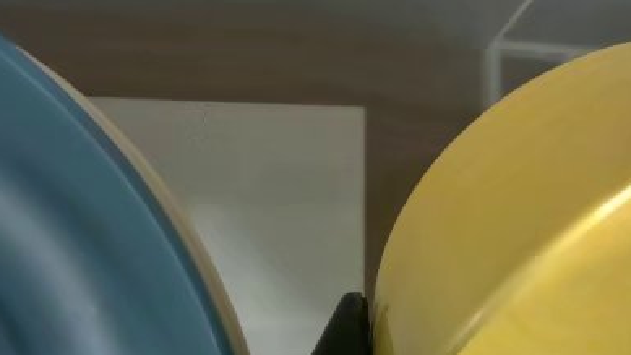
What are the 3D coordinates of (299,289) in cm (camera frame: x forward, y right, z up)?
(15.2, -0.4, -3.1)

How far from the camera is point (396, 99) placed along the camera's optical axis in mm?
160

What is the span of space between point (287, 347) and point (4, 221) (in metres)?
0.08

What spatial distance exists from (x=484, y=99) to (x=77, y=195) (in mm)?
117

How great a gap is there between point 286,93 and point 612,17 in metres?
0.12

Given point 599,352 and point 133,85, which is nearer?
point 599,352

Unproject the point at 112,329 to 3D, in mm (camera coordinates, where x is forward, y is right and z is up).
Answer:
(113, -40, -30)

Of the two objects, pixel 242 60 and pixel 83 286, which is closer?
pixel 83 286

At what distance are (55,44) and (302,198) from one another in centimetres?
8.2

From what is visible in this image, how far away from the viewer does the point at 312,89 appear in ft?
0.52

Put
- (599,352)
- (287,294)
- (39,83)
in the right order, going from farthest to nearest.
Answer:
(287,294)
(599,352)
(39,83)

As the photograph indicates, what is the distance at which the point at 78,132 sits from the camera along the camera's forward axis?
8.8 centimetres

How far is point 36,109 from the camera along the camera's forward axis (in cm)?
8.9

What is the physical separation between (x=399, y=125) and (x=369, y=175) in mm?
18

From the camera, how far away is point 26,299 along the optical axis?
0.396 ft

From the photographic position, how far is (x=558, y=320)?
0.353 feet

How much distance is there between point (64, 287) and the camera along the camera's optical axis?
0.12 metres

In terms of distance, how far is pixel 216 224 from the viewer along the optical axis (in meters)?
0.15

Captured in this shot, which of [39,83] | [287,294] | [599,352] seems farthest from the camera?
[287,294]

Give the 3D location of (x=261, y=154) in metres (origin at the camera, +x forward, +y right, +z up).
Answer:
(0.154, -0.015, 0.007)

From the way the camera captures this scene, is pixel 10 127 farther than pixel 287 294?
No

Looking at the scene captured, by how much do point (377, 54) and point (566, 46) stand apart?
66 millimetres

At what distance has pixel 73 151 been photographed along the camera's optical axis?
0.09m
